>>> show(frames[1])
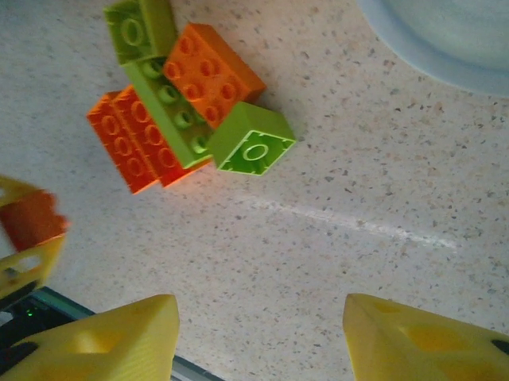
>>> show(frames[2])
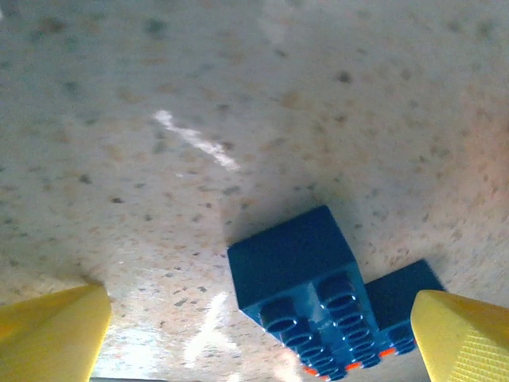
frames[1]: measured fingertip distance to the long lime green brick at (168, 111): 121 millimeters
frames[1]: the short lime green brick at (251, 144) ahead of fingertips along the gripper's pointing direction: 82 millimeters
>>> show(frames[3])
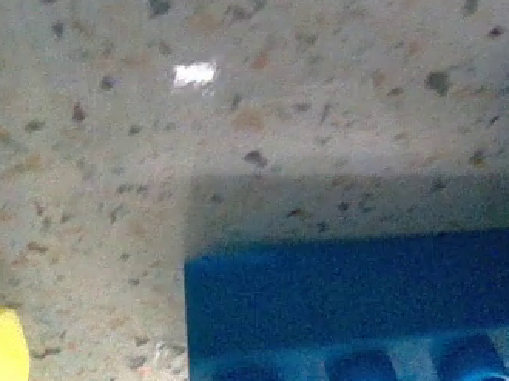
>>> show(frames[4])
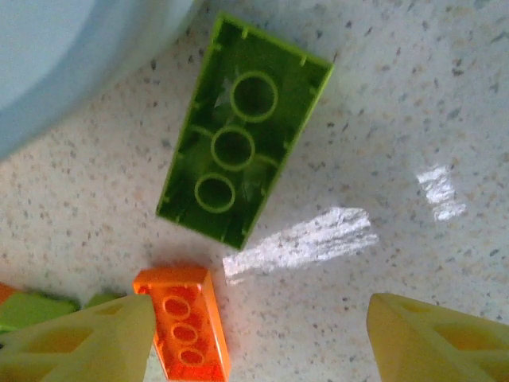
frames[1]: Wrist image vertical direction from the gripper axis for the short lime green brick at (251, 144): Up
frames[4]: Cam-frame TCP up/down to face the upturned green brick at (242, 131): Up
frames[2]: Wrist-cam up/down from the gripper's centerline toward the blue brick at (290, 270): Up
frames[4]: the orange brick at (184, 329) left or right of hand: Left
